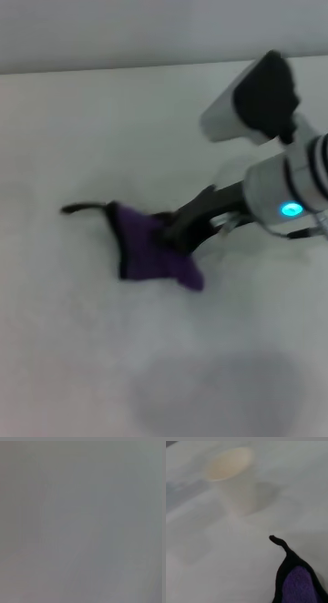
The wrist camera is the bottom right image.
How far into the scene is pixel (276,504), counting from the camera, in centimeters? It's about 34.3 cm away.
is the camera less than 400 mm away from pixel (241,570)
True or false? True.
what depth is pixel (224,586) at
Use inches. Estimated at 10.9 in.
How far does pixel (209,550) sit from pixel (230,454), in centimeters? 15.7 cm or so.
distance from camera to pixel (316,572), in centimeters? 25.1 cm.
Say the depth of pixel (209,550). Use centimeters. I'd say 32.5 cm.
